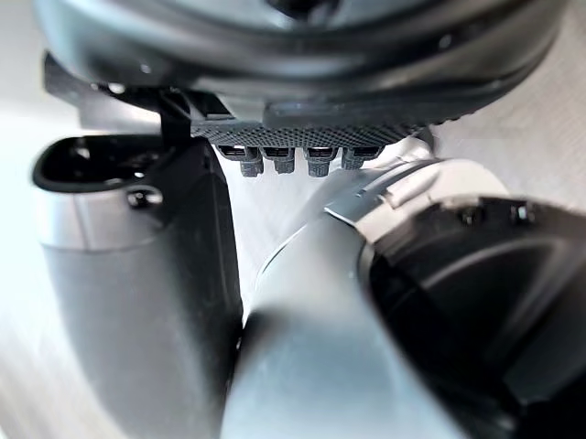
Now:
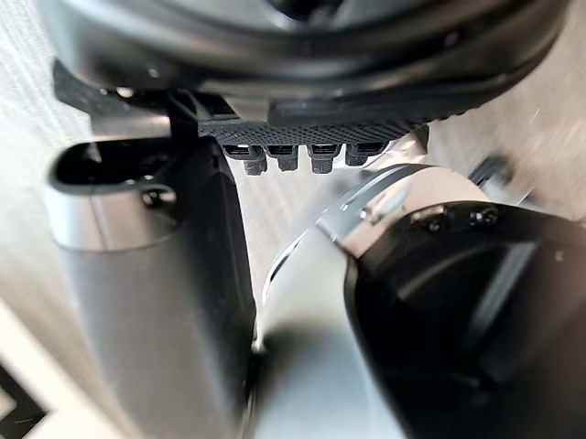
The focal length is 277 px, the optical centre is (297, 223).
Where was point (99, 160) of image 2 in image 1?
on the gripper
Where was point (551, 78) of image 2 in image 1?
hidden
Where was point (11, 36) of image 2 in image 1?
out of view
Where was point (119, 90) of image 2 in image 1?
moved
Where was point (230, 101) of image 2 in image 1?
on the gripper
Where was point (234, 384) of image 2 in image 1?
on the gripper
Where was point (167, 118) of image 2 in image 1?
moved
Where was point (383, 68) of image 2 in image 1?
on the gripper
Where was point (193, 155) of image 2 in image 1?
on the gripper
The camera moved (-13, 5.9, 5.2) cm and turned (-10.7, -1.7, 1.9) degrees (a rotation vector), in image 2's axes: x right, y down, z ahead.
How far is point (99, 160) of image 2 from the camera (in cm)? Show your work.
Match in image 1: it moves with the camera, so can't triangulate
Depth ≈ 5.3 cm
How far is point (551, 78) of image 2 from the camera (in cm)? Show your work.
Match in image 1: hidden, so can't triangulate
Depth ≈ 47.7 cm
